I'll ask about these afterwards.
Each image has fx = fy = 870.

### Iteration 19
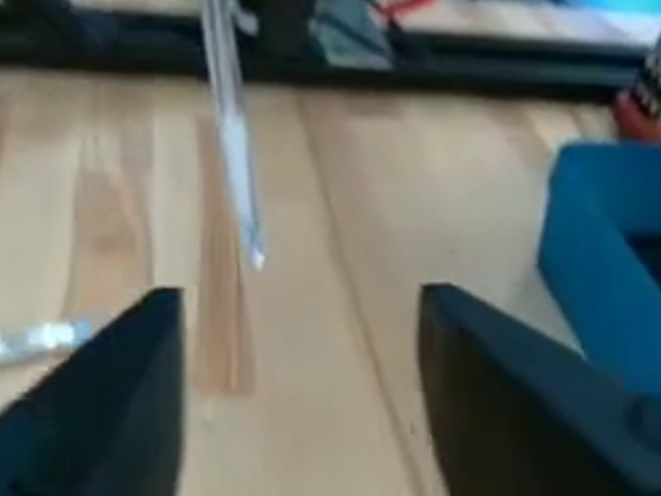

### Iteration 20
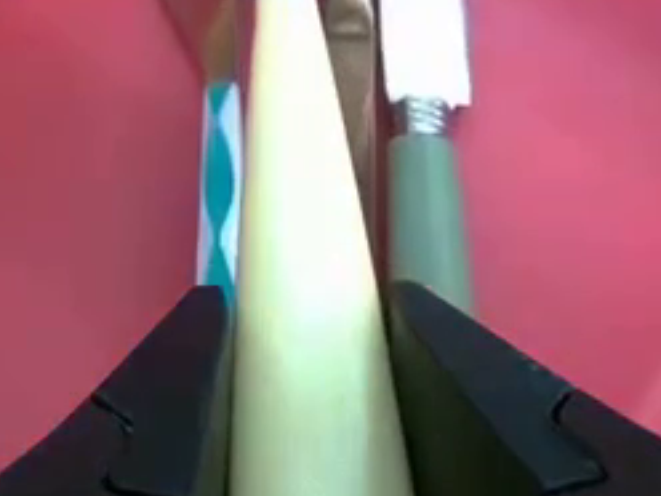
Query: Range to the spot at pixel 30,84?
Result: 163 mm
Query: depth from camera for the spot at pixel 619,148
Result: 173 mm
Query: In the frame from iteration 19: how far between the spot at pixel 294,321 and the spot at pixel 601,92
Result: 349 mm
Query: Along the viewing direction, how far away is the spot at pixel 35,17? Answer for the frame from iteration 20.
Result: 169 mm
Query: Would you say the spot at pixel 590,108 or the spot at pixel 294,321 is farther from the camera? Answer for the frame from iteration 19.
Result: the spot at pixel 590,108
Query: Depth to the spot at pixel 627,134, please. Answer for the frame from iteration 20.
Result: 174 mm
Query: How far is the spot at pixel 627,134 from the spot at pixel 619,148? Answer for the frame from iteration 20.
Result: 4 mm
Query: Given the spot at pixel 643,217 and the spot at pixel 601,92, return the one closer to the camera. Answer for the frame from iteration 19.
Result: the spot at pixel 643,217
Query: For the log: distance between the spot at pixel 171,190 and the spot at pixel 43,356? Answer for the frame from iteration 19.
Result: 143 mm
